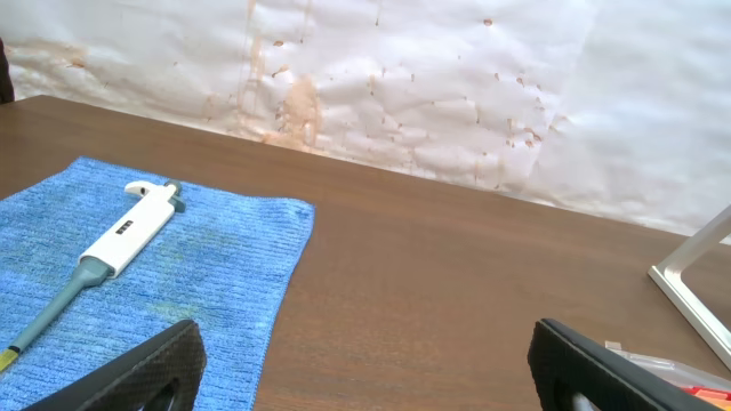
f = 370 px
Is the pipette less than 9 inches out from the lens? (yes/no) No.
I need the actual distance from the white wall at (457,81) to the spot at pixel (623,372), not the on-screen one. 22.0 inches.
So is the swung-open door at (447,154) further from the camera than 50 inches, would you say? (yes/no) Not visible.
